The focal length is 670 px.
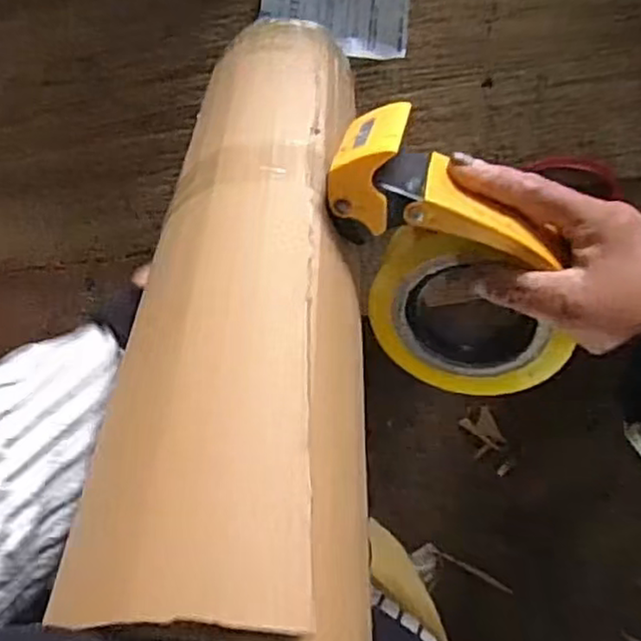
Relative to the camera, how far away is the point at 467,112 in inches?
23.89

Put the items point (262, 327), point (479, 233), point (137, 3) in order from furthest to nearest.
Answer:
point (137, 3)
point (479, 233)
point (262, 327)

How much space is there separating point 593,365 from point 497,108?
0.676 m

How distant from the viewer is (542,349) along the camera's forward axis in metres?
0.409

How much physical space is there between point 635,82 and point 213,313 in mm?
483

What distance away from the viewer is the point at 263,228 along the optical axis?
1.102 ft

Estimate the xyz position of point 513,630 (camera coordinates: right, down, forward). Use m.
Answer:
(0.328, 0.546, 1.300)

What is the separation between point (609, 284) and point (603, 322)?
0.73 inches

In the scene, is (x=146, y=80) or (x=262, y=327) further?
(x=146, y=80)

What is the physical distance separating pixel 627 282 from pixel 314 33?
0.292m

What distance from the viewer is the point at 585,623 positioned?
48.31 inches

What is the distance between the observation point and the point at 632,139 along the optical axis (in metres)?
0.620

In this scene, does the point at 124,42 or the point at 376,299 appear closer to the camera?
the point at 376,299

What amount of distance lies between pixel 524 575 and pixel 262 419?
1177 millimetres

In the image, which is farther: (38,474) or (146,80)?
(146,80)

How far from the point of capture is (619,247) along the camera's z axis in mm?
358

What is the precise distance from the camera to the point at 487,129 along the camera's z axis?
0.609 metres

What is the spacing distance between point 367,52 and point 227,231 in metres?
0.326

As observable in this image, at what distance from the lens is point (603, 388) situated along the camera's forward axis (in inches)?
45.81

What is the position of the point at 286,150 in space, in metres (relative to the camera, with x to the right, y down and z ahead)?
(-0.021, -0.099, 0.384)

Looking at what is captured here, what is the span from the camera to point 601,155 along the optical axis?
2.047 feet

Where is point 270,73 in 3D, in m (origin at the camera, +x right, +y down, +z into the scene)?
(-0.036, -0.167, 0.444)

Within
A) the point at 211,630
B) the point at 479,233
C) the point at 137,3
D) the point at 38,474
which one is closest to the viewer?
the point at 211,630
